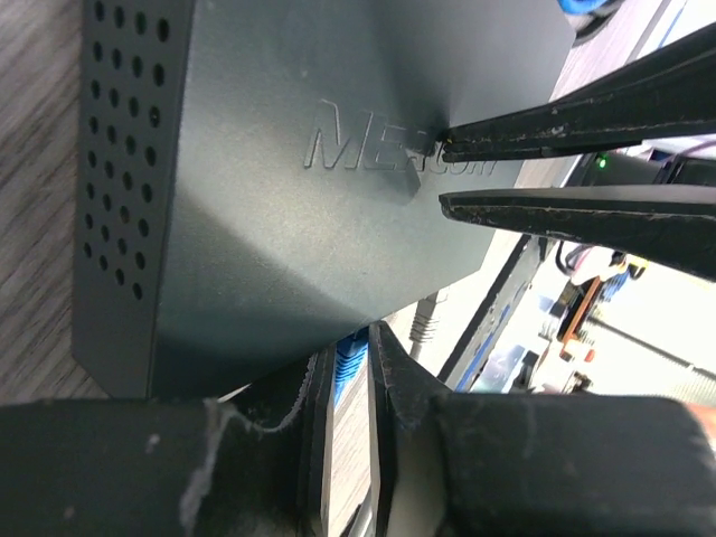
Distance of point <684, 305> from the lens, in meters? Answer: Maybe 3.336 m.
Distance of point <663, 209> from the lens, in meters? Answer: Maybe 0.081 m.
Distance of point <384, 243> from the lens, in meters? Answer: Maybe 0.110 m.
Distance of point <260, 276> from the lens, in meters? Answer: Maybe 0.077 m.
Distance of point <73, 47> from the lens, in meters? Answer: Maybe 0.061 m.
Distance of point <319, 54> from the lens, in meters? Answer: Maybe 0.066 m.
